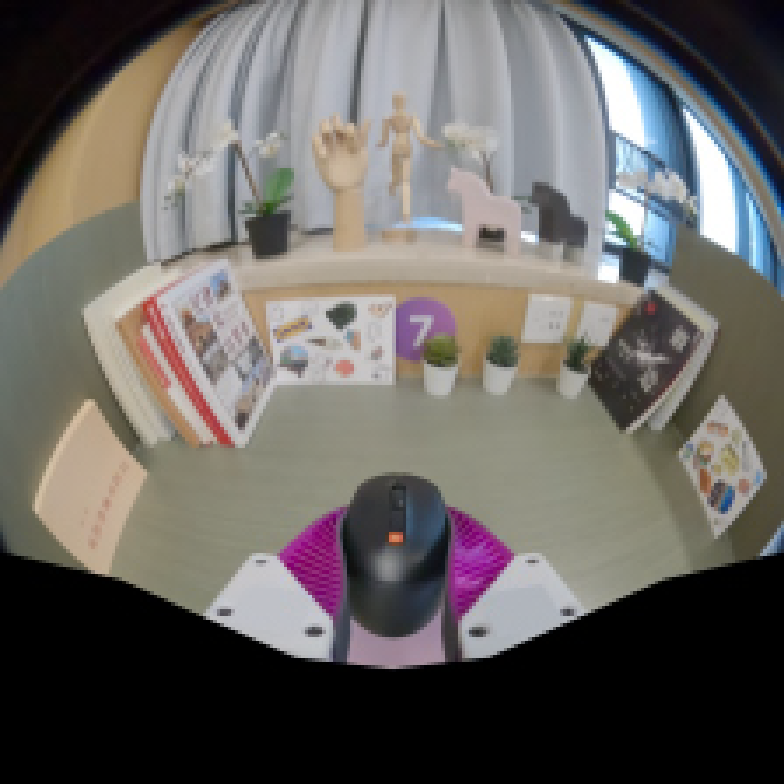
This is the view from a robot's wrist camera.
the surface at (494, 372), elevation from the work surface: 0.045 m
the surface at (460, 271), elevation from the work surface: 0.194 m
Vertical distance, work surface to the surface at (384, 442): 0.000 m
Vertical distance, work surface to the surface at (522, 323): 0.112 m
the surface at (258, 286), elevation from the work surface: 0.180 m
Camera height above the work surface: 0.316 m
